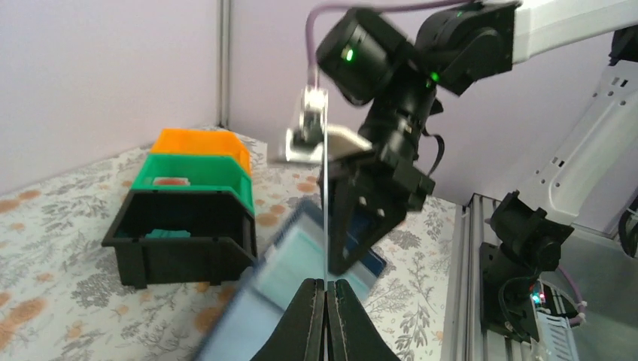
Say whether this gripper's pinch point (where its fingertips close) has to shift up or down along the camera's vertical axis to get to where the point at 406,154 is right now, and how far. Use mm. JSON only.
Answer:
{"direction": "up", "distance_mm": 56}

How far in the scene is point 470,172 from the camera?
76.7 centimetres

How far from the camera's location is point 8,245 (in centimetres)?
44.0

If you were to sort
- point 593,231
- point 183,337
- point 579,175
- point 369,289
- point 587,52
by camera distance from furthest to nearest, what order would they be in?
point 593,231, point 587,52, point 579,175, point 183,337, point 369,289

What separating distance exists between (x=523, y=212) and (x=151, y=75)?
0.757 meters

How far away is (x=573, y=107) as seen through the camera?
25.22 inches

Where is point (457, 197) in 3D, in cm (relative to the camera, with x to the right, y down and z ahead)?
(33.9, 4.4, 80.4)

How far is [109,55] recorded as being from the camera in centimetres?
61.6

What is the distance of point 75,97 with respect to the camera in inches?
23.04

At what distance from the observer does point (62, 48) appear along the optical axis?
0.542m

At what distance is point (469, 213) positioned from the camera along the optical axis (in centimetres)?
70.9

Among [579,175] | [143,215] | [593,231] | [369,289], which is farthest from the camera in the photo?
[593,231]

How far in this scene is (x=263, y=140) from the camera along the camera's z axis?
956 millimetres

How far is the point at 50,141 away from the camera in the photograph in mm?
572

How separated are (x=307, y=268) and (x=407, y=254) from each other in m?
0.332

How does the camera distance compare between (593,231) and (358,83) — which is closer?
(358,83)

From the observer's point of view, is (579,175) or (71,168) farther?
(71,168)

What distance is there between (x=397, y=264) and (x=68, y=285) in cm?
45.6

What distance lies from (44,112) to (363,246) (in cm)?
59.9

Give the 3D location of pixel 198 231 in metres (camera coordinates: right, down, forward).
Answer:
(-0.190, 0.081, 0.508)

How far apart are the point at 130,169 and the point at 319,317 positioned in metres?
0.700

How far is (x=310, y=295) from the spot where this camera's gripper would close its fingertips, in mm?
17

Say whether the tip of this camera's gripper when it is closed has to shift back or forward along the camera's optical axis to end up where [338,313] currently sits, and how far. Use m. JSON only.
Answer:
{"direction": "back", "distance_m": 0.023}

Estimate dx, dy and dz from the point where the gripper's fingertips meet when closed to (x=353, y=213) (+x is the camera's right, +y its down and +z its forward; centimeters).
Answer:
(2.6, -0.6, 17.9)

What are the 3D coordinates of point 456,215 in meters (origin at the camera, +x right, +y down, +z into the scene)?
(0.288, 0.076, 0.688)

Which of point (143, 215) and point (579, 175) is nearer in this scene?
point (579, 175)

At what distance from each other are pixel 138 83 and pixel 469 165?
2.507 ft
